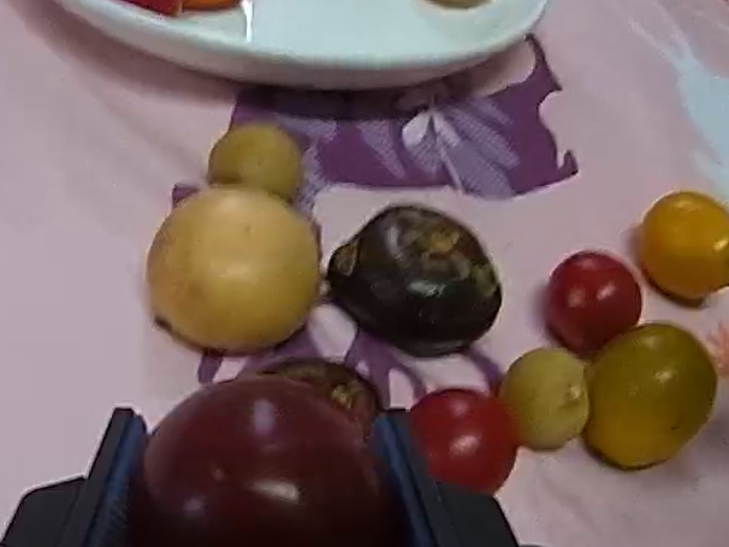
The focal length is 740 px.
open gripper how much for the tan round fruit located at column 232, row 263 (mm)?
Approximately 45 millimeters.

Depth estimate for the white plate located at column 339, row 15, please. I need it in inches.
That's 12 inches.

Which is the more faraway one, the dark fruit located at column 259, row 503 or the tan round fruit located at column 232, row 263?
I'd go with the tan round fruit.

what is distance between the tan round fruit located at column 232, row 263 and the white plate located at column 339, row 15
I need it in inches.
Estimated: 7 inches.

